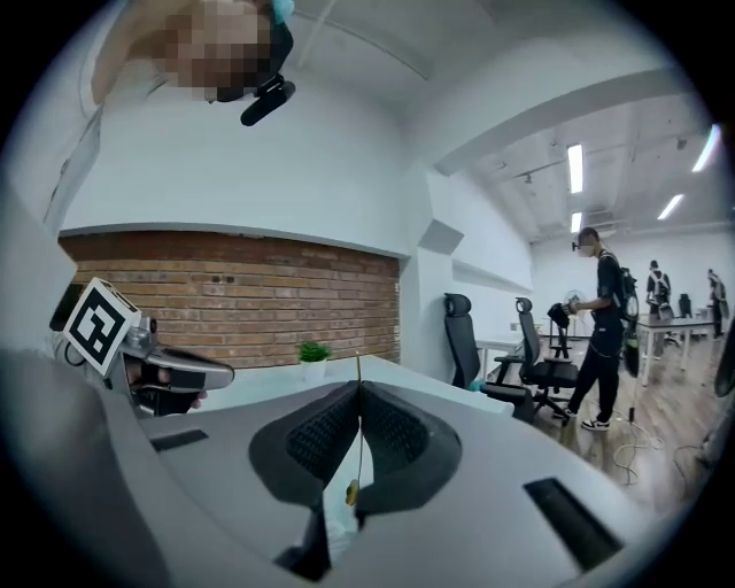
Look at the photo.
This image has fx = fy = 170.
* **measured distance the brick wall at (x=229, y=299) to the spot at (x=384, y=168):** 1.276 m
* **depth at the brick wall at (x=229, y=299):** 0.707 m
* **depth at the spot at (x=384, y=168):** 1.082 m
